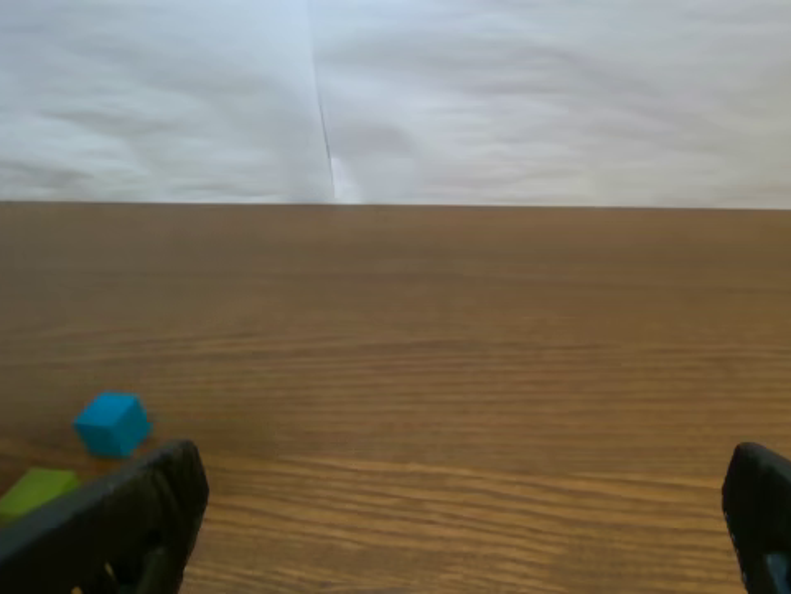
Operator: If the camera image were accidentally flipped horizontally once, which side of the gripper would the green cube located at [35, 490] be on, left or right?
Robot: Right
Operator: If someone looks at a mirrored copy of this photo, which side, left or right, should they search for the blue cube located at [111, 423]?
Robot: Right
